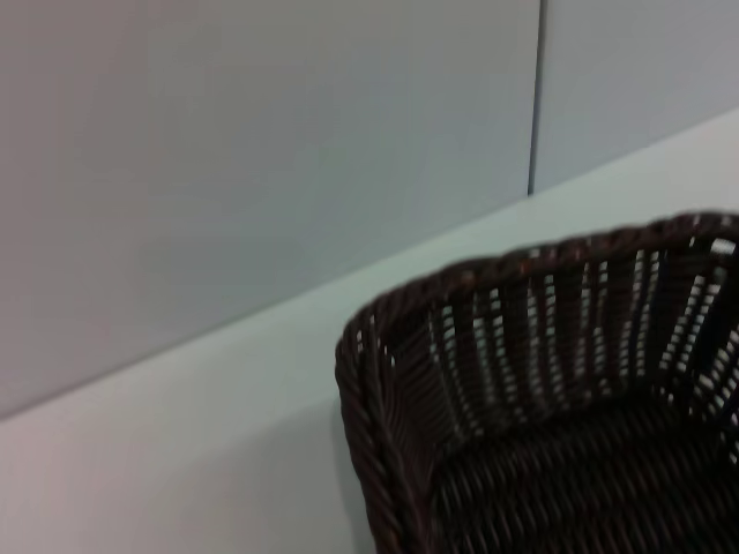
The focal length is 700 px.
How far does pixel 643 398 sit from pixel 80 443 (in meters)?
0.369

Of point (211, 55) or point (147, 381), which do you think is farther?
point (147, 381)

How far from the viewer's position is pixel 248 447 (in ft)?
1.504

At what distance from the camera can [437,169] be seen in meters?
0.508

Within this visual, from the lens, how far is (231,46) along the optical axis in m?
0.376

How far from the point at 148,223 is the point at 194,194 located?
1.33 inches

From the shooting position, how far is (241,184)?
0.444 metres

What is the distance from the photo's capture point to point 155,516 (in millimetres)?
432

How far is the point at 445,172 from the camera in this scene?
0.514 meters

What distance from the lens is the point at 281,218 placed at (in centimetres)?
47.8

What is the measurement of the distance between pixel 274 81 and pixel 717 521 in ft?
1.127

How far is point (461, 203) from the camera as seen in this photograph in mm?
544

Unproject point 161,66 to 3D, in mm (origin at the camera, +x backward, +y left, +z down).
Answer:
(-368, 104, -111)

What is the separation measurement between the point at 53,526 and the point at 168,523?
0.074m

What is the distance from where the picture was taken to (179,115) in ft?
1.287

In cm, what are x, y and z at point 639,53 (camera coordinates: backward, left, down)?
(-51.2, -20.0, -16.4)

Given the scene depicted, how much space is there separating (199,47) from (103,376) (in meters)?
0.262

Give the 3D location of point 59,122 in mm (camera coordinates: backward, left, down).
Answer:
(-368, 156, -82)

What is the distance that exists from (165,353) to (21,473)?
12.1 cm

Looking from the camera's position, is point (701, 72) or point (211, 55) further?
point (701, 72)
